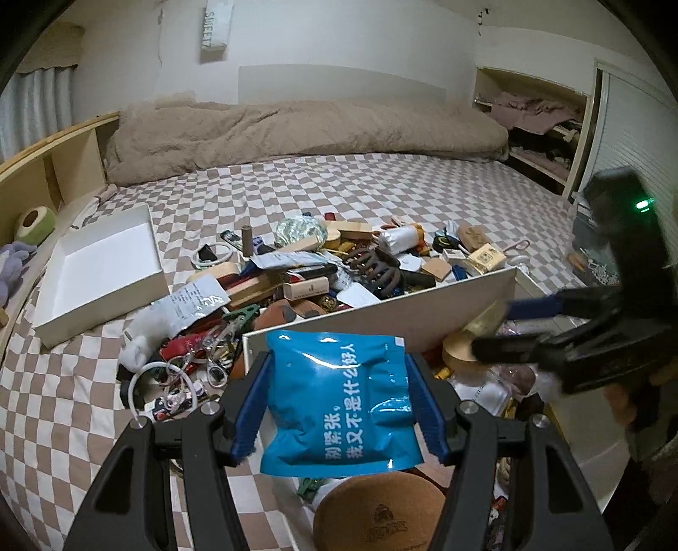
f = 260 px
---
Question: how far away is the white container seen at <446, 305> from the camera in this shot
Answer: Approx. 24.0 centimetres.

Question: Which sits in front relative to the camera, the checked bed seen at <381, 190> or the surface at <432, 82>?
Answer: The checked bed seen at <381, 190>.

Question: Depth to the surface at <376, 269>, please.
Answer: Approx. 33.7 centimetres.

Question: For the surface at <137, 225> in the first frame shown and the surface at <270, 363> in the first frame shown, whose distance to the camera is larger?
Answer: The surface at <137, 225> in the first frame shown.

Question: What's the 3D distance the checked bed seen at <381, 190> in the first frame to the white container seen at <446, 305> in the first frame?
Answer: Approx. 52.8 centimetres.

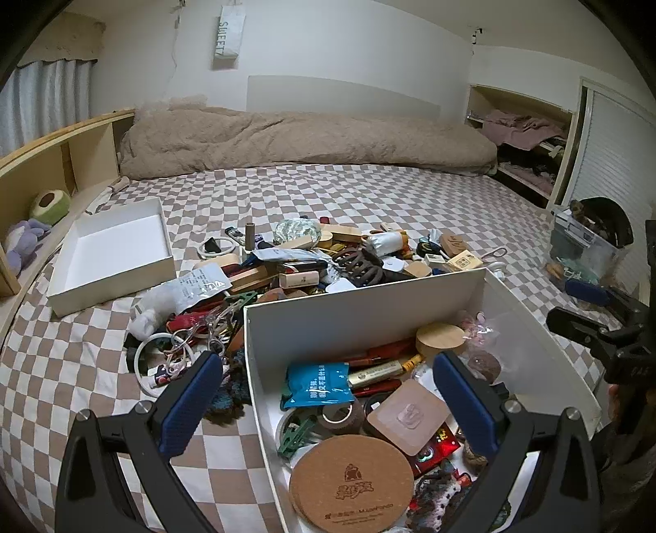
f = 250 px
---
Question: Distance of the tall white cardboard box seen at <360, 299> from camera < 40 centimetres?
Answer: Yes.

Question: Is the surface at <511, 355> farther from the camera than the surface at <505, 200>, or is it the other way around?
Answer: The surface at <505, 200>.

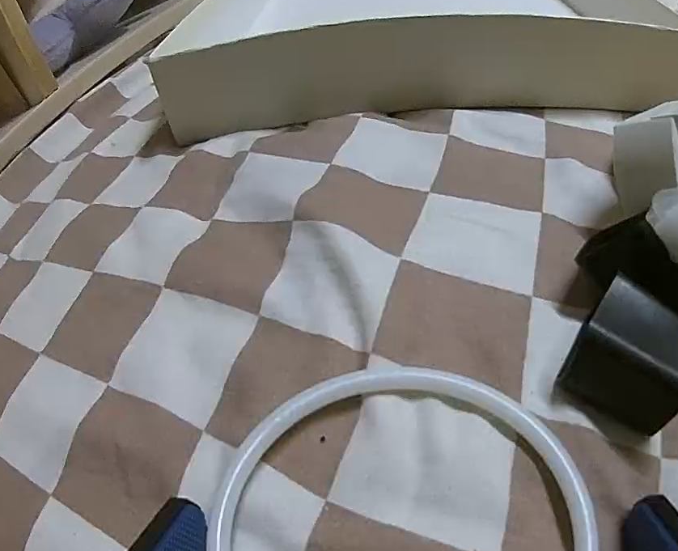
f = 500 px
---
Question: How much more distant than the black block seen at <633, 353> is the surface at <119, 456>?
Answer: Approx. 2.5 centimetres.

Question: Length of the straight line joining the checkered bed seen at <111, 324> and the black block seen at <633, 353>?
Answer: Approx. 15.2 centimetres.

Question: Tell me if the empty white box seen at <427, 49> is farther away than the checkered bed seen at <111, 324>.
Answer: Yes.

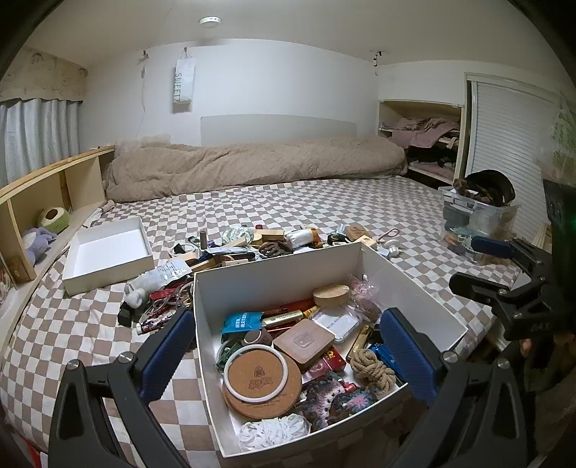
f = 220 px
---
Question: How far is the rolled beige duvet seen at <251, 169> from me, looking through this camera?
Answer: Approx. 112.3 centimetres.

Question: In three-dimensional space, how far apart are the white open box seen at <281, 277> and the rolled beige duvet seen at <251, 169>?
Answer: Approx. 90.2 centimetres.

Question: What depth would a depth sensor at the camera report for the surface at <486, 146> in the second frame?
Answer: Approx. 104.5 centimetres.

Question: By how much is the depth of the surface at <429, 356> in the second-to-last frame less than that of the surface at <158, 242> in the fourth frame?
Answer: 49.8 centimetres.

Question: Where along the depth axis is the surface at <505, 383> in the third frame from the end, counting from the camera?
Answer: Approx. 26.0 centimetres.

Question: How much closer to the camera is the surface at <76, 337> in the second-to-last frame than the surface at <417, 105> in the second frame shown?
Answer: 100.7 centimetres.

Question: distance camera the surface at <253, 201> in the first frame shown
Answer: Approx. 58.8 centimetres.

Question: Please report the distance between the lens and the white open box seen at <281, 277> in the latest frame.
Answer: Approx. 37.1 centimetres.

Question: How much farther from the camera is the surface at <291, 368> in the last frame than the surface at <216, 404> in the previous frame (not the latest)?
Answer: 12.3 centimetres.

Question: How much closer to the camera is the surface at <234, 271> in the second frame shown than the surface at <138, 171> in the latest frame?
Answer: 51.0 centimetres.

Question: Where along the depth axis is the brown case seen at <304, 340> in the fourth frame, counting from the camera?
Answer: Approx. 29.7 centimetres.

